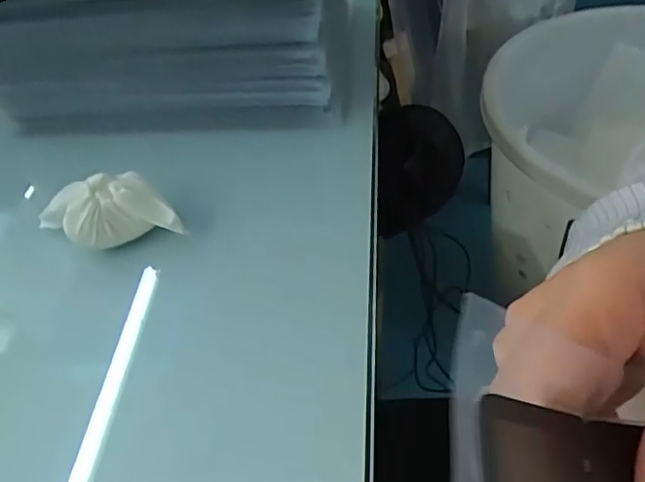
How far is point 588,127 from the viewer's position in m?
0.993

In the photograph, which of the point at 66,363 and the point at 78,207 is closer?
the point at 78,207

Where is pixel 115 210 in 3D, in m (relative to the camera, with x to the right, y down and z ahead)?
(-0.128, -0.019, 0.346)

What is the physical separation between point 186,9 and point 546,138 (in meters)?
0.779

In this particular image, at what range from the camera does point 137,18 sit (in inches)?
15.36

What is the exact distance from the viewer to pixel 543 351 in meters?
0.136

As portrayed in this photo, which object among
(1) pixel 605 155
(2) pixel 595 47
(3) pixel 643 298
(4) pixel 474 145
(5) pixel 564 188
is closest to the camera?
(3) pixel 643 298

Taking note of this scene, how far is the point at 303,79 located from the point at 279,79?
0.058ft

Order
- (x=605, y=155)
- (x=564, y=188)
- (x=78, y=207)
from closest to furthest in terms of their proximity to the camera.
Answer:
(x=78, y=207), (x=564, y=188), (x=605, y=155)

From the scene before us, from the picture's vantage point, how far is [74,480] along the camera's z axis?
954 millimetres

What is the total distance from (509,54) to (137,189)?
687mm

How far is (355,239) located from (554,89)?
1.768 feet

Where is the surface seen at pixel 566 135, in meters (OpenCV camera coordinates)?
(0.442, -0.190, 0.999)

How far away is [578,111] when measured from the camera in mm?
971

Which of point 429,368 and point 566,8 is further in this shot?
point 566,8

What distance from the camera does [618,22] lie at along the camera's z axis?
901 mm

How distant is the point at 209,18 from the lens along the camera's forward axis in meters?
0.381

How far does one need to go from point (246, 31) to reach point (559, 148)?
2.609 feet

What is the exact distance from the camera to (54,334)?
140.1 centimetres

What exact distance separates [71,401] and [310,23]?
1.323 meters

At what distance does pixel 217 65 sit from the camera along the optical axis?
15.77 inches

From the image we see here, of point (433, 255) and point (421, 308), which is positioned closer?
point (433, 255)

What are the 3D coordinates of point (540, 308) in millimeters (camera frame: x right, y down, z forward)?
(59, 18, 149)
